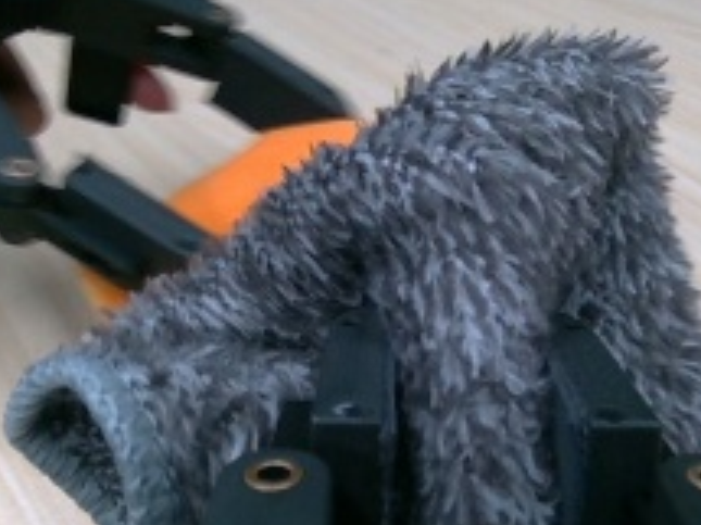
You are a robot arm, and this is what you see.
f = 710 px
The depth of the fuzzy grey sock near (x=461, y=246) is 0.085 meters.
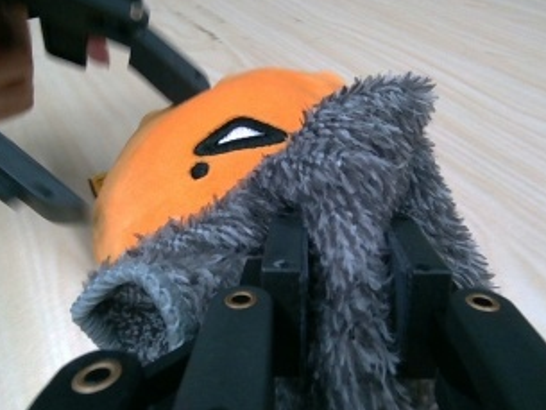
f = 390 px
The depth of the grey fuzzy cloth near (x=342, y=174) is 0.087 meters.
